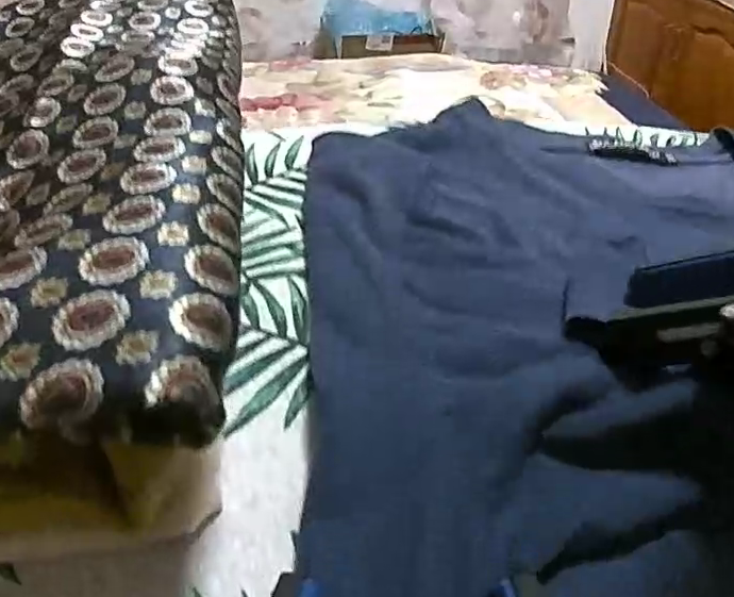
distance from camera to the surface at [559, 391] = 18.1 cm
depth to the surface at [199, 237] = 15.0 cm
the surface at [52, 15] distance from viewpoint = 27.4 cm
